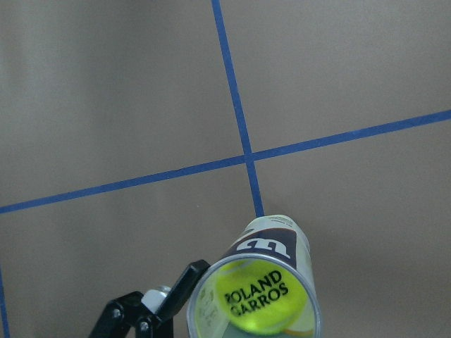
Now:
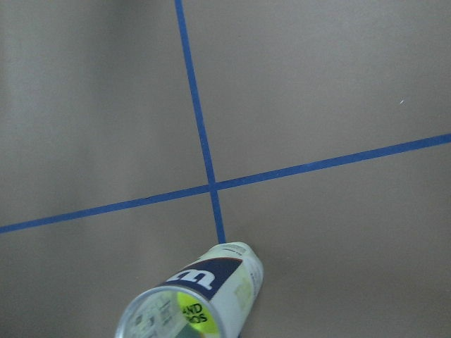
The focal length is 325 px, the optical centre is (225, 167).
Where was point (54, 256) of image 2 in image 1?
[79, 233]
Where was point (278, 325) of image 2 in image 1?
[320, 301]
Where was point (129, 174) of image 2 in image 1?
[158, 145]
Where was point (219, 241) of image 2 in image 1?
[257, 214]
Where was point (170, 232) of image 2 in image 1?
[203, 206]
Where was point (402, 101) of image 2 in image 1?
out of view
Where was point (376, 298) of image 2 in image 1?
[427, 272]
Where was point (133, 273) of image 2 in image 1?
[164, 249]
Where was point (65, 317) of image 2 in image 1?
[91, 296]
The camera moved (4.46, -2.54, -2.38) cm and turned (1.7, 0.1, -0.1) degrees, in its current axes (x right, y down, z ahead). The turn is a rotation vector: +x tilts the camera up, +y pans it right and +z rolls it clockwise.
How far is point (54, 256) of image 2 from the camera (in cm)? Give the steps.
Match in image 1: (79, 233)
Lens distortion: small
Without the rotation = (79, 233) rotated by (-1.7, -0.1, 0.1) degrees = (77, 243)
Shift in x = 77 - 54 = 23 px
Pixels from centre = 77 - 225 = -148 px
Depth = (focal length * move right - pixels from centre * move ahead) / shift = (325 * 4.46 - (-148) * (-2.38)) / 23 = (1449.5 - 352.24) / 23 = 1097.26 / 23 = 47.7 cm
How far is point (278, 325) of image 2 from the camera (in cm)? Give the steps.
Match in image 1: (320, 301)
Lens distortion: small
Without the rotation = (320, 301) rotated by (-1.7, -0.1, 0.1) degrees = (320, 313)
Shift in x = 320 - 278 = 42 px
Pixels from centre = 320 - 225 = 95 px
Depth = (focal length * move right - pixels from centre * move ahead) / shift = (325 * 4.46 - 95 * (-2.38)) / 42 = (1449.5 - (-226.1)) / 42 = 1675.6 / 42 = 39.9 cm
